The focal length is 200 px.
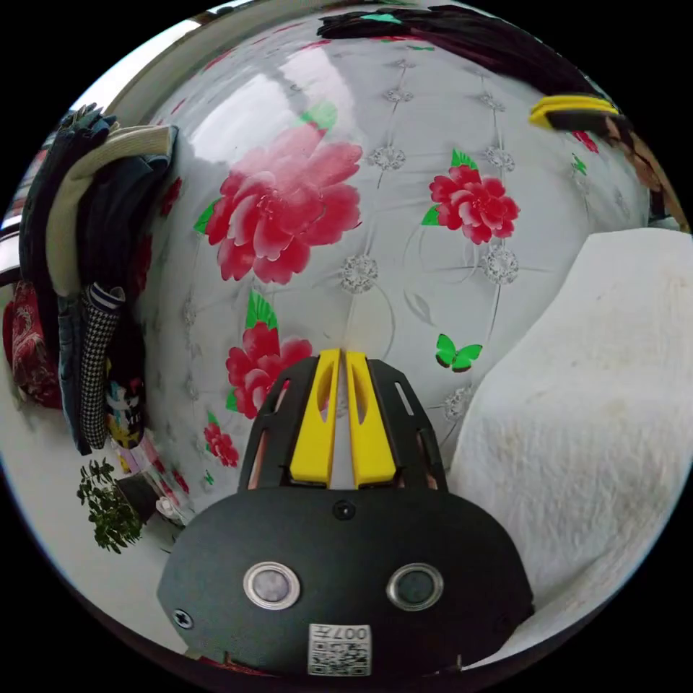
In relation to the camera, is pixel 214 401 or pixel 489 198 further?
pixel 214 401

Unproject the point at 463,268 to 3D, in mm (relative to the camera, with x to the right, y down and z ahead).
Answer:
(100, -73, 153)

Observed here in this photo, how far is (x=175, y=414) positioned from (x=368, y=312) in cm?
42.9

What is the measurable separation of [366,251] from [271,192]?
142mm

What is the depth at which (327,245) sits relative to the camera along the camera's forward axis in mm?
181

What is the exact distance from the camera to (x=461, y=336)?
16.1 centimetres

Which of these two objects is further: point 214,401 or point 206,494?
point 206,494

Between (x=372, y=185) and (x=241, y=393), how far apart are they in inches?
11.22

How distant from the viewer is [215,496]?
328 millimetres

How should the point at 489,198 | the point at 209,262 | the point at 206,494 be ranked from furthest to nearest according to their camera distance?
1. the point at 206,494
2. the point at 209,262
3. the point at 489,198

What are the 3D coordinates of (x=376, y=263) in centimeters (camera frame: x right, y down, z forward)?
(2.4, -8.0, 17.3)

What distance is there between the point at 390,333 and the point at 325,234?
11.5cm

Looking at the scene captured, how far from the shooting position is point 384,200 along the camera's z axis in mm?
160

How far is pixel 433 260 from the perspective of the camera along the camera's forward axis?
6.27 inches

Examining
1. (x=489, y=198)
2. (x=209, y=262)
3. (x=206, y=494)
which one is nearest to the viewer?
(x=489, y=198)

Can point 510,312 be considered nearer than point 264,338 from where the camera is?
Yes

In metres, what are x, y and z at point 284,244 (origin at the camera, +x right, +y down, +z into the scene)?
(-0.069, -0.114, 0.191)

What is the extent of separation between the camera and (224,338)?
0.234 m

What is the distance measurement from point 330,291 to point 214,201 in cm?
24.0

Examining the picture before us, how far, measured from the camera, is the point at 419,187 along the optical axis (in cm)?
14.9

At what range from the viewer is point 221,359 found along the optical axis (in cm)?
24.2

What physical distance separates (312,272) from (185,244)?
0.817 feet

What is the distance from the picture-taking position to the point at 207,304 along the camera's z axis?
0.233 metres
